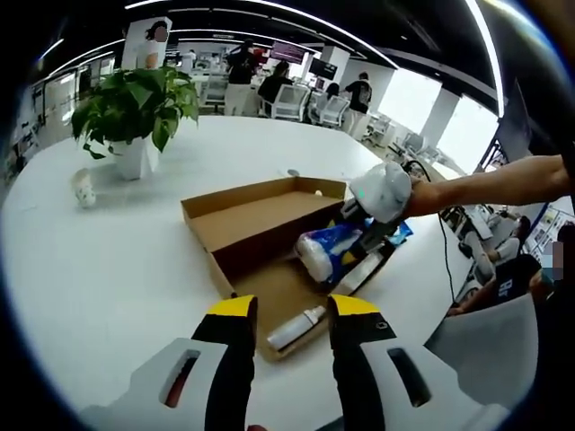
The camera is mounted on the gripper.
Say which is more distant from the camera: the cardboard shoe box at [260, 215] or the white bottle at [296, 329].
Looking at the cardboard shoe box at [260, 215] and the white bottle at [296, 329], the one further back is the cardboard shoe box.
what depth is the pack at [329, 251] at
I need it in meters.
From where the picture was taken, the pack at [329, 251] is about 0.308 m away.
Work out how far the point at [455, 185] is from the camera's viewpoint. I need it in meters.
The point at [455, 185] lies at roughly 0.214 m from the camera.
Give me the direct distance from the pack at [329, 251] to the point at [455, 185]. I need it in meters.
The direct distance between the pack at [329, 251] and the point at [455, 185] works out to 0.239 m.
